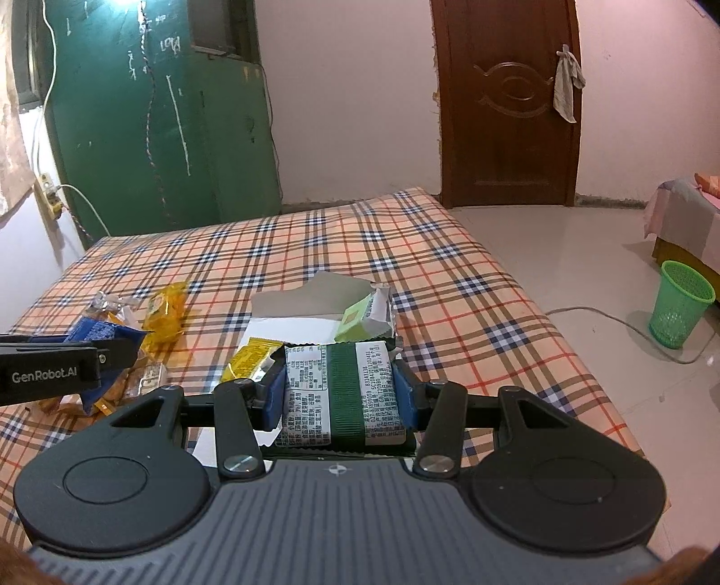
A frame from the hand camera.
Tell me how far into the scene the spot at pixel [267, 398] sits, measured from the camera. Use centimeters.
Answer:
I'd say 10 cm.
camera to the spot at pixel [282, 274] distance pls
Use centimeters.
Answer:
Around 48 cm.
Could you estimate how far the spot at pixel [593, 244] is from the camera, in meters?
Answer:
1.31 m, roughly.
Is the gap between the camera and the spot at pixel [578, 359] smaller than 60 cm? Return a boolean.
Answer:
True
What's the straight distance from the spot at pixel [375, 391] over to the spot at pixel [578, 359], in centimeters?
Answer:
approx 27 cm
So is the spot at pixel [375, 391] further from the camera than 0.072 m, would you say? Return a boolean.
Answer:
True
